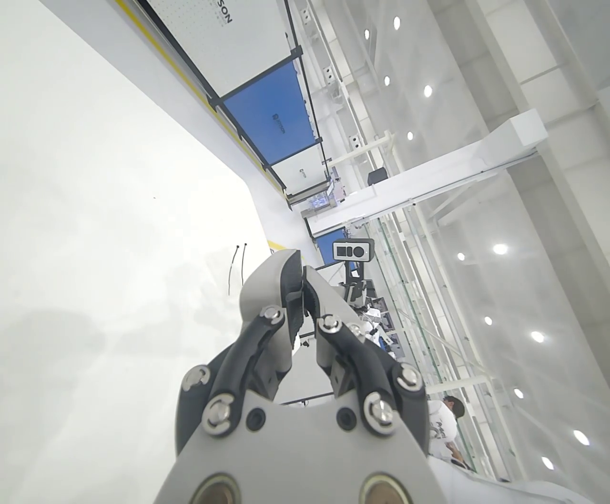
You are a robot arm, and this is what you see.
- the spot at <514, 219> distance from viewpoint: 9.6 ft
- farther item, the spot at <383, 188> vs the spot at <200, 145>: the spot at <383, 188>
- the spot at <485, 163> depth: 8.7 ft
